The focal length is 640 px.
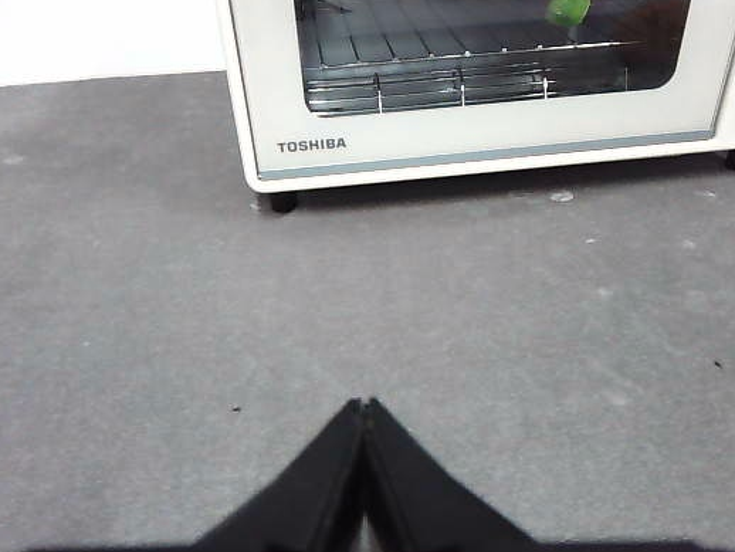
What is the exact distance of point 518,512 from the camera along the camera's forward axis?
236 millimetres

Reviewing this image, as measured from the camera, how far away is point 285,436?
0.272m

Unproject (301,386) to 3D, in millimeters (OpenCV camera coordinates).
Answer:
(-31, 51, 296)

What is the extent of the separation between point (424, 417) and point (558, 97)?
22.7 centimetres

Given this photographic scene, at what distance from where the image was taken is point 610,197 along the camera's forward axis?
429 mm

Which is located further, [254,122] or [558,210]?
[558,210]

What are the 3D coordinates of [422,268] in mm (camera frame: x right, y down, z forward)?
(32, -4, 372)

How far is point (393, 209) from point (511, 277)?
106mm

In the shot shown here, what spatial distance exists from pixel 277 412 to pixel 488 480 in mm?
96

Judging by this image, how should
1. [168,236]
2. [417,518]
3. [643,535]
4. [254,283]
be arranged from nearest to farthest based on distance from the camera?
[417,518] → [643,535] → [254,283] → [168,236]

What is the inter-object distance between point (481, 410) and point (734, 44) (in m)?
0.276

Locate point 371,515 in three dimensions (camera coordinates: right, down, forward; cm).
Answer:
(0.1, 4.2, 11.2)

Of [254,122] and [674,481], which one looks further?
[254,122]

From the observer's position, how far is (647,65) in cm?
39.1

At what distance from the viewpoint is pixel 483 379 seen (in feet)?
0.966

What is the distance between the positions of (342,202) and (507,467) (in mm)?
240

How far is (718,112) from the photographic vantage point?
1.338 ft

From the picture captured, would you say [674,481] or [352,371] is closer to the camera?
[674,481]

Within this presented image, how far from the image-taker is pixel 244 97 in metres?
0.370

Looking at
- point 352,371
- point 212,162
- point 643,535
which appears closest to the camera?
point 643,535

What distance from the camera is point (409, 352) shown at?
312 mm

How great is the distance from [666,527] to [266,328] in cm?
20.0

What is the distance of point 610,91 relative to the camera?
1.308ft
